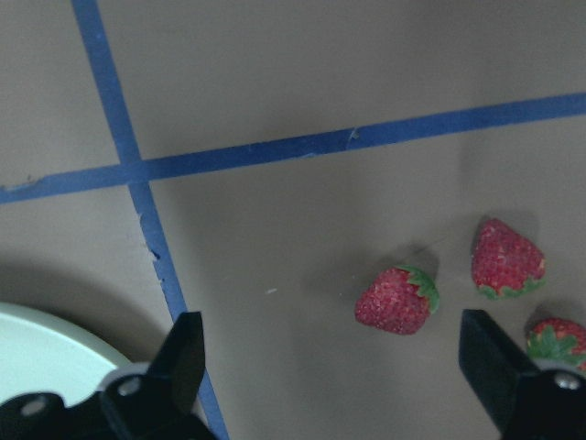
The scene depth at point 162,127 is 18 cm.
As far as I can tell, point 418,98 is 18 cm from the camera.
distance from point 414,338 to point 418,98 is roughly 13 cm
In the real scene, point 525,346 and point 507,290 are separated by 7 cm, point to point.
